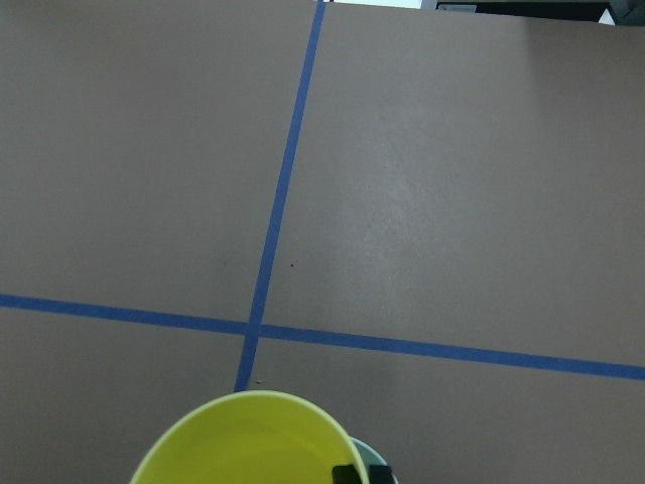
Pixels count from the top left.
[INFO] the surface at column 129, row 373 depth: 33.5 cm
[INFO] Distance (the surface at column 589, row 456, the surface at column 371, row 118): 32.7 cm
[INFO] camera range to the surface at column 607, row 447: 31.7 cm
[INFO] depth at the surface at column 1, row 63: 48.0 cm
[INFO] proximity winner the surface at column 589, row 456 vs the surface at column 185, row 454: The surface at column 185, row 454
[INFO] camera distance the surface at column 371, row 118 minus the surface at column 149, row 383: 12.0 cm
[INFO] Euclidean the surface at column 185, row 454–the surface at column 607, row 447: 28.8 cm
